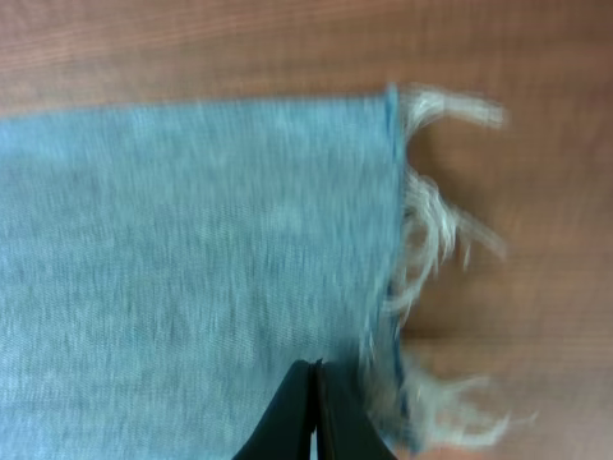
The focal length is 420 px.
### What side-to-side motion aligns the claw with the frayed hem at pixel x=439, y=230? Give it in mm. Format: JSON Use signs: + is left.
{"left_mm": -36}

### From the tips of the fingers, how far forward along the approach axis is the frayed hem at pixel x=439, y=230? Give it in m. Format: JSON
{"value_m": 0.038}

